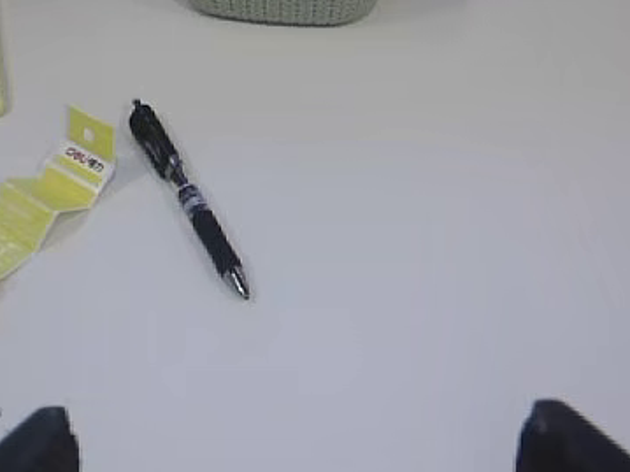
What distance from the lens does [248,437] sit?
359mm

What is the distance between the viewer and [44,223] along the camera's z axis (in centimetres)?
41.3

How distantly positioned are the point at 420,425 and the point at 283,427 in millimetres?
58

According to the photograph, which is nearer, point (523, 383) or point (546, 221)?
point (523, 383)

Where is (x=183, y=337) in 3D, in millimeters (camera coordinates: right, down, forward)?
(-60, 46, 388)

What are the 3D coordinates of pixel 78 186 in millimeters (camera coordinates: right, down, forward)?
(-120, -25, 437)

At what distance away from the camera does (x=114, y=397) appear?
1.205 feet

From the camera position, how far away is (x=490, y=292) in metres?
0.413

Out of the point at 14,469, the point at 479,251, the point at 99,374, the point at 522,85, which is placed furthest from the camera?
the point at 522,85

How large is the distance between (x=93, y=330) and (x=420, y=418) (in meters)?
0.151

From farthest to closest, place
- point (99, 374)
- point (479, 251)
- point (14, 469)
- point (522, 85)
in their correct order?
point (522, 85) → point (479, 251) → point (99, 374) → point (14, 469)

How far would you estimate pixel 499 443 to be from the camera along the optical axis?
0.363 meters

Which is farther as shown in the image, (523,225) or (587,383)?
(523,225)

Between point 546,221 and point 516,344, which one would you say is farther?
point 546,221

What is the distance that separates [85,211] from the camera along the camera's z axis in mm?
432

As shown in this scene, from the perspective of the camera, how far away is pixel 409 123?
48.5 cm

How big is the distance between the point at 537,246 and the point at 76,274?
8.91 inches

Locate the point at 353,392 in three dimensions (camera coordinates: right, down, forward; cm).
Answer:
(1.7, 6.8, 37.5)

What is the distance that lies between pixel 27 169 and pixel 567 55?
0.323 meters

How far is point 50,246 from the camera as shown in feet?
1.367

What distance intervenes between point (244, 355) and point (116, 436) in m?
0.065

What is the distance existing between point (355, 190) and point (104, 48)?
18.2 centimetres

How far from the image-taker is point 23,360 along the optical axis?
0.377 meters
